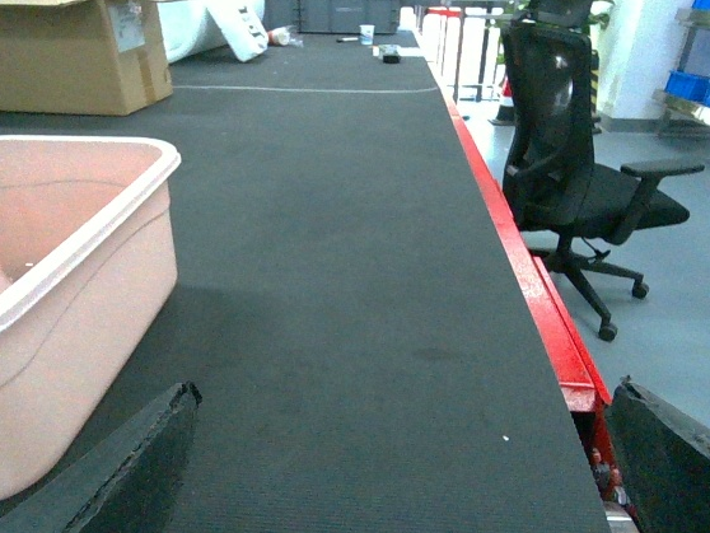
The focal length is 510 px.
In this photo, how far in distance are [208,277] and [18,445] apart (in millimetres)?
282

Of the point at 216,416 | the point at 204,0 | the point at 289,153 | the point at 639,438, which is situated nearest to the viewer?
the point at 639,438

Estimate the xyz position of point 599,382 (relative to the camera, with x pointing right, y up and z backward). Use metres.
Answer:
(0.203, -0.096, -0.418)

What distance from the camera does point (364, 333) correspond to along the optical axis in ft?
1.54

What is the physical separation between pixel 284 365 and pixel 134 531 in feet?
1.17

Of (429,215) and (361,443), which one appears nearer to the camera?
(361,443)

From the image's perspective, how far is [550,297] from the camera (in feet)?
1.75

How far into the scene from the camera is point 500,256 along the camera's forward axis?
2.007 feet

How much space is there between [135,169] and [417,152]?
1.950 feet

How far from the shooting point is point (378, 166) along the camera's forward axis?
2.953 ft

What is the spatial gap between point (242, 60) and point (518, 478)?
185.9 cm

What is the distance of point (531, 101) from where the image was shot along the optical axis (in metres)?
1.63

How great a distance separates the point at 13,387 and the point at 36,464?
0.07 meters

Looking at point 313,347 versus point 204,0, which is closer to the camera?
point 313,347

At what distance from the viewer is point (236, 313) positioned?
0.50m

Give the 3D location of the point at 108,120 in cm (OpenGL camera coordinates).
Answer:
(-55.7, 33.1, -115.2)

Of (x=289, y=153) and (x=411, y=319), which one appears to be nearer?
(x=411, y=319)

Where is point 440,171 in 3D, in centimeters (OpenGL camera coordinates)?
(14.7, 16.4, -88.4)

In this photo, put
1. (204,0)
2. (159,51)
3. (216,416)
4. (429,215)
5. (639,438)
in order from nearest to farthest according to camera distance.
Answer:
(639,438)
(216,416)
(429,215)
(159,51)
(204,0)

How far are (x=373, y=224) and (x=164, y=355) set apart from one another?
13.43 inches

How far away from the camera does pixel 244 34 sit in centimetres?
186.8

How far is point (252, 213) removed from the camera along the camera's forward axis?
71.8 cm

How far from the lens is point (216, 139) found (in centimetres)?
102.7
